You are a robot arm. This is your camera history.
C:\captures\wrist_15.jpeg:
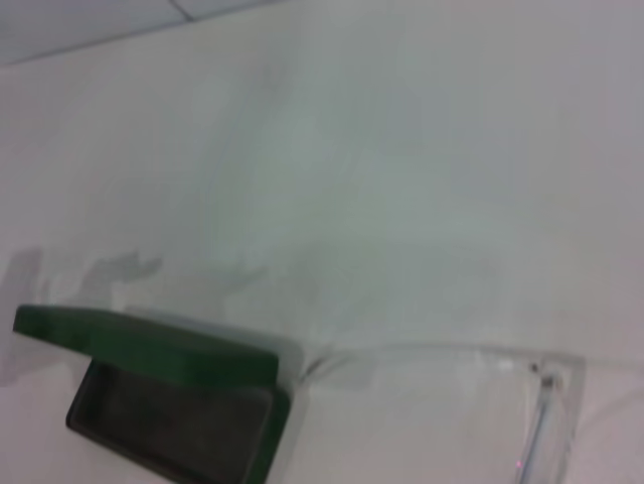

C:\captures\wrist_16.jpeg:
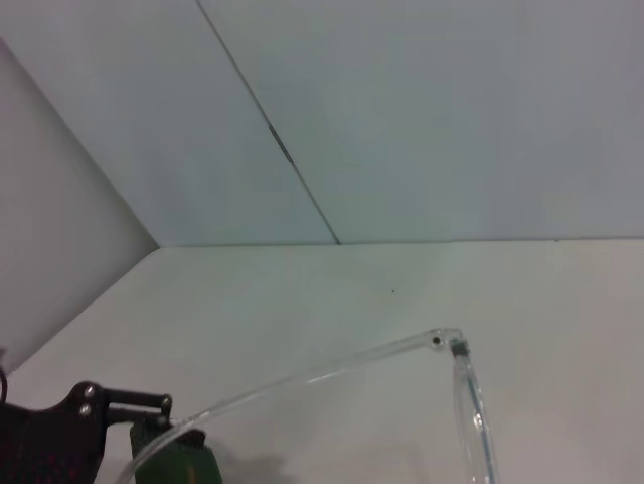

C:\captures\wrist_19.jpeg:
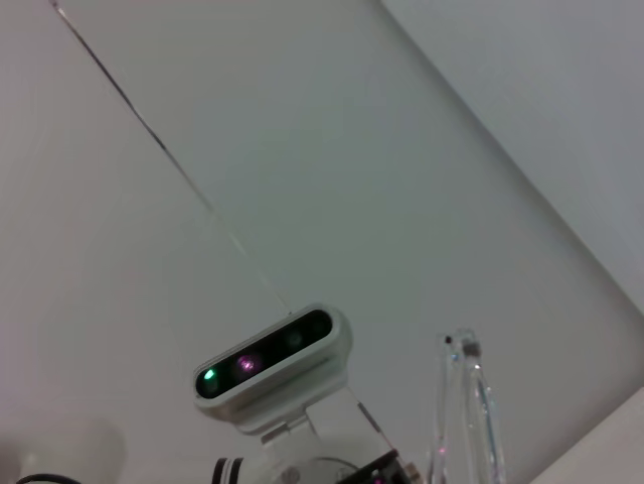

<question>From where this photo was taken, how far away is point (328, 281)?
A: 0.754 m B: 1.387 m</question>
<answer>A</answer>
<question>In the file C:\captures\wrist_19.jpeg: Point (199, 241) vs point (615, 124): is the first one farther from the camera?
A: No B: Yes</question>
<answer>B</answer>
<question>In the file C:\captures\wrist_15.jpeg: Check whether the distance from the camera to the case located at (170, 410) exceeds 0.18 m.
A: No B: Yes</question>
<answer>B</answer>
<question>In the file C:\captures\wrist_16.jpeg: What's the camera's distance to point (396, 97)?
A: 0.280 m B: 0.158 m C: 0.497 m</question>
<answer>C</answer>
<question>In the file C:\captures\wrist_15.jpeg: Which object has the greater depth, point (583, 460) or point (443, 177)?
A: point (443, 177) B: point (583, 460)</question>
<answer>A</answer>
